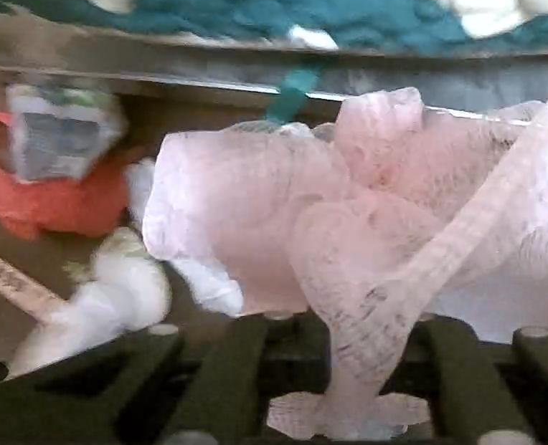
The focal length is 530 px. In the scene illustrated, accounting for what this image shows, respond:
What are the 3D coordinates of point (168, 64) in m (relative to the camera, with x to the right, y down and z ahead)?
(-0.067, -0.095, 0.313)

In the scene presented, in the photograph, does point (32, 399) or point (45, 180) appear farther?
point (45, 180)

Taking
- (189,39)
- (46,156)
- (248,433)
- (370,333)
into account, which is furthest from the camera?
(46,156)

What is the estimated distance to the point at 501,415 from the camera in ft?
0.204

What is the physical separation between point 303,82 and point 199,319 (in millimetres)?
186

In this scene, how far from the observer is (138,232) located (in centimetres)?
39.2

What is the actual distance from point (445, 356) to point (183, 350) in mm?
45

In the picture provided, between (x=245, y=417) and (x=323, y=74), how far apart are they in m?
0.254

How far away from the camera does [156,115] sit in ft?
1.329

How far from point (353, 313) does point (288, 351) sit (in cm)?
1.8

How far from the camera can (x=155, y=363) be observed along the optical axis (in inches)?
3.22

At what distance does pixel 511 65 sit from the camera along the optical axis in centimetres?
27.0

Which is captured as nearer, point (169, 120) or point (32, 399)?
point (32, 399)

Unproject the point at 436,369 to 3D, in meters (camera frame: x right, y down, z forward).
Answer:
(0.025, 0.024, 0.080)

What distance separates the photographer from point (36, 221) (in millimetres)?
384

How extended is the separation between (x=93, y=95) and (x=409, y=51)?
243 millimetres

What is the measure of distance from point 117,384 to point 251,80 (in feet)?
0.829

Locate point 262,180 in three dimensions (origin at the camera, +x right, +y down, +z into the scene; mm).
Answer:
(-3, -10, 134)

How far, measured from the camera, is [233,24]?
0.619ft

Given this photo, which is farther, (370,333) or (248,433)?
(370,333)

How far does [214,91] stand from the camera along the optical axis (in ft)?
1.034

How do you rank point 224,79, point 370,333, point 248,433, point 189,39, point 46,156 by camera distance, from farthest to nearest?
point 46,156 > point 224,79 > point 189,39 > point 370,333 > point 248,433

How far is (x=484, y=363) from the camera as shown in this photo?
7.8 centimetres
